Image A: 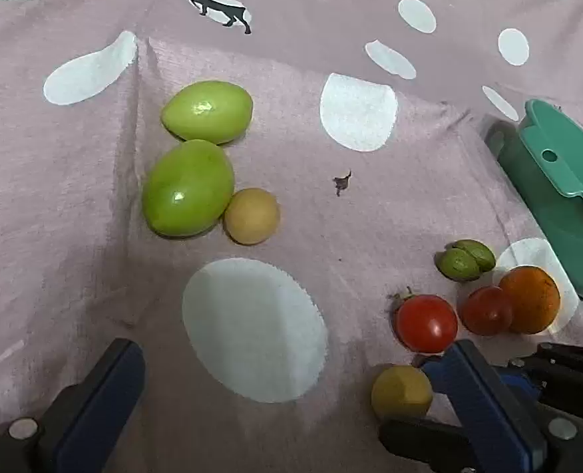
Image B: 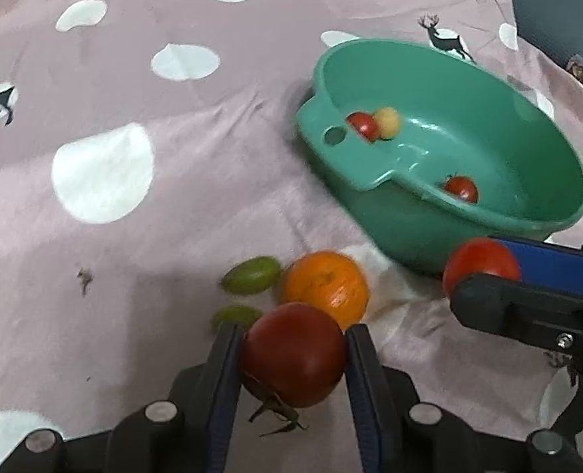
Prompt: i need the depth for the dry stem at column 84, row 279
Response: 8.1 inches from the camera.

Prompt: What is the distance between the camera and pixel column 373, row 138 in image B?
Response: Maybe 12.5 inches.

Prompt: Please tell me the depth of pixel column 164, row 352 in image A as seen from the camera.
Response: 5.2 inches.

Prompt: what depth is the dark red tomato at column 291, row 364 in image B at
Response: It's about 4.0 inches away.

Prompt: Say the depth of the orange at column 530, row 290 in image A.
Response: Around 8.4 inches.

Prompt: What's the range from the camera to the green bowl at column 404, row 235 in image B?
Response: Looks like 8.7 inches.

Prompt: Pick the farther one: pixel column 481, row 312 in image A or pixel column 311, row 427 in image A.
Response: I'd go with pixel column 481, row 312 in image A.

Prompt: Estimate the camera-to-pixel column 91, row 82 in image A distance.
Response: 8.1 inches or so.

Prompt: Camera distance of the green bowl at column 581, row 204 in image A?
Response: Somewhere near 9.3 inches.

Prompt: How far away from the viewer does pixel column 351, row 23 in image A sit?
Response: Pixel column 351, row 23 in image A sits about 17.5 inches away.

